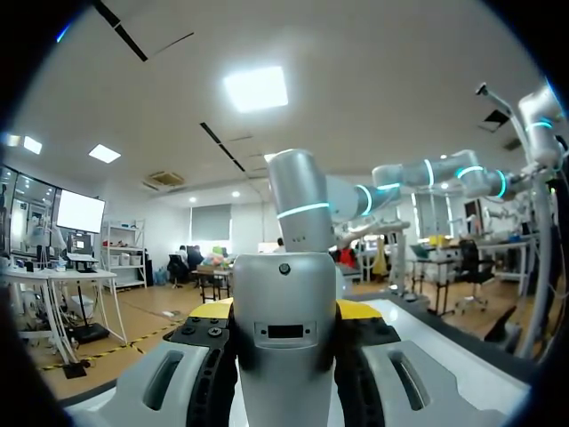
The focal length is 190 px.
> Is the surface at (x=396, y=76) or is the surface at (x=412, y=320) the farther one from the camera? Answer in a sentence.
Comparing the surface at (x=396, y=76) with the surface at (x=412, y=320), the object at greater depth is the surface at (x=396, y=76).
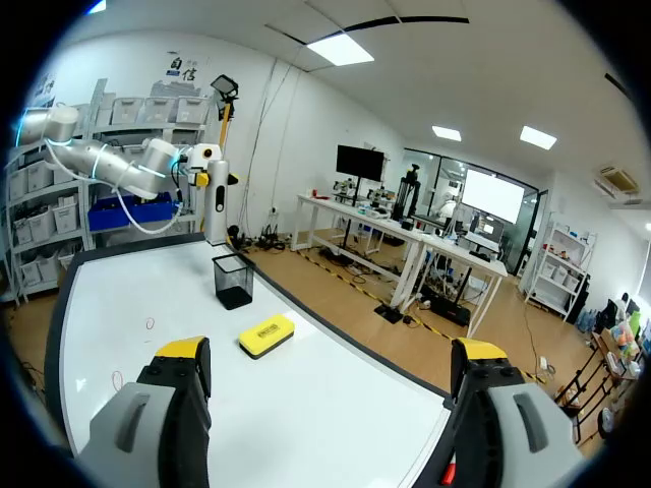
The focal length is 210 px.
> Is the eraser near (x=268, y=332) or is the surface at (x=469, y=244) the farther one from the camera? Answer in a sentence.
Comparing the eraser near (x=268, y=332) with the surface at (x=469, y=244), the object at greater depth is the surface at (x=469, y=244).
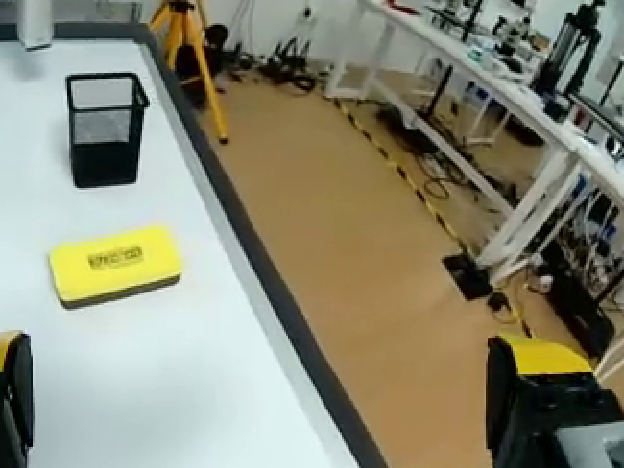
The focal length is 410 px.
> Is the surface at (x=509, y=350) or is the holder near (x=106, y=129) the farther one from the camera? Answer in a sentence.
Comparing the surface at (x=509, y=350) with the holder near (x=106, y=129), the object at greater depth is the holder near (x=106, y=129).
